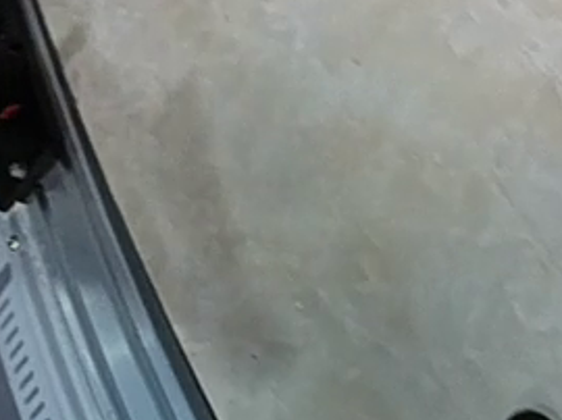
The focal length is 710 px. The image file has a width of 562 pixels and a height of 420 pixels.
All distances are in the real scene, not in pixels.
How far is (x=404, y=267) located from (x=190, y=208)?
127 mm

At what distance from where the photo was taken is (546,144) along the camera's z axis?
0.27m

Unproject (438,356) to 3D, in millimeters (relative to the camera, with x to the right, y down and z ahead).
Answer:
(63, 59, 275)

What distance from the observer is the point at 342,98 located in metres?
0.33

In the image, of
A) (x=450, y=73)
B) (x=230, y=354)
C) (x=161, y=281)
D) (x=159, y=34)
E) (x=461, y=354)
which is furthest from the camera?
(x=159, y=34)

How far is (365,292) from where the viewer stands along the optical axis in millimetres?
300

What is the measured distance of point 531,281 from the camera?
0.854 feet

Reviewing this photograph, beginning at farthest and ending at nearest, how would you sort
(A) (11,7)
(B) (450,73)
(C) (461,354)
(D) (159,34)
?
(A) (11,7), (D) (159,34), (B) (450,73), (C) (461,354)

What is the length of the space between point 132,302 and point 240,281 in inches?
2.95

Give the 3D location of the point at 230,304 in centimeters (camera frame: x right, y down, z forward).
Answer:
(-2.5, 4.5, 34.1)

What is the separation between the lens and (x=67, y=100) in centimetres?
45.6

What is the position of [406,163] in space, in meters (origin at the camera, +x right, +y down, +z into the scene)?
(0.054, -0.020, 0.303)

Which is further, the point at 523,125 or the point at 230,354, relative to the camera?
the point at 230,354

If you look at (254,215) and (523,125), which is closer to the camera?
(523,125)

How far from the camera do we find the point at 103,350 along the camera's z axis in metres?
0.39

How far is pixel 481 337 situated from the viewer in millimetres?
267

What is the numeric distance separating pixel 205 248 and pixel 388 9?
0.483 ft

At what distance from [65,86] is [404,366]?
0.30 metres

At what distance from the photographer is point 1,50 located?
1.527ft

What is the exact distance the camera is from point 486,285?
0.27m

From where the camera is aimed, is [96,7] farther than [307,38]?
Yes

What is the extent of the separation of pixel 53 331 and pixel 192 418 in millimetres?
124

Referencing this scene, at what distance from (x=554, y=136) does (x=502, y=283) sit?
0.06m
